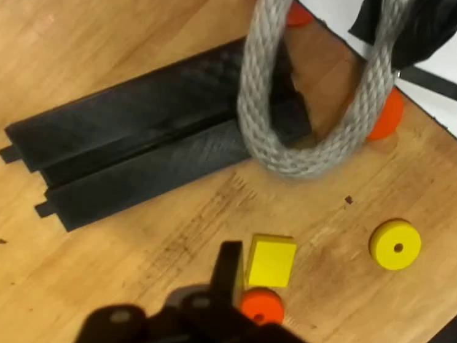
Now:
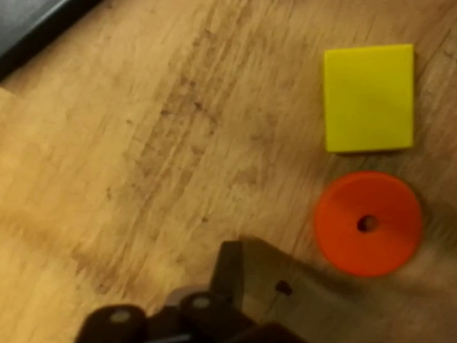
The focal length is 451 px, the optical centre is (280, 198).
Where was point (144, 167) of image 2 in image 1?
[147, 274]
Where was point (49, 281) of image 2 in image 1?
[72, 327]
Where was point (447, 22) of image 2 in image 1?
[313, 231]
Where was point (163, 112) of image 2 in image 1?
[166, 249]
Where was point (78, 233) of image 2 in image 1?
[99, 302]
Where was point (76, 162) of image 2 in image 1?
[108, 267]
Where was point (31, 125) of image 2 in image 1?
[87, 245]
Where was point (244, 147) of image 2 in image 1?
[204, 271]
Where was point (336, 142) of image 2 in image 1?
[252, 280]
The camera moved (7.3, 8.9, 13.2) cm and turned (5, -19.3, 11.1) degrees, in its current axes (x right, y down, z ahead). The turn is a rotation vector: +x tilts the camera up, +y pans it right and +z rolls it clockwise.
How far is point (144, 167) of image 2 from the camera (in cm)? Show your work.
In image 1: (147, 274)
Lens distortion: small
With the camera's turn undone = (147, 274) rotated by (-5, 19.3, -11.1) degrees = (321, 321)
Disparity in x = 321 - 144 = 177 px
Pixels from centre = 321 - 280 = 41 px
Depth = (focal length * move right - pixels from centre * move ahead) / disparity = (451 * 7.3 - 41 * 13.2) / 177 = (3292.3 - 541.2) / 177 = 2751.1 / 177 = 15.5 cm
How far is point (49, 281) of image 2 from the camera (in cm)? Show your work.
In image 1: (72, 327)
Lens distortion: small
With the camera's turn undone = (72, 327) rotated by (-5, 19.3, -11.1) degrees = (263, 380)
Disparity in x = 263 - 49 = 214 px
Pixels from centre = 263 - 280 = -17 px
Depth = (focal length * move right - pixels from centre * move ahead) / disparity = (451 * 7.3 - (-17) * 13.2) / 214 = (3292.3 - (-224.4)) / 214 = 3516.7 / 214 = 16.4 cm
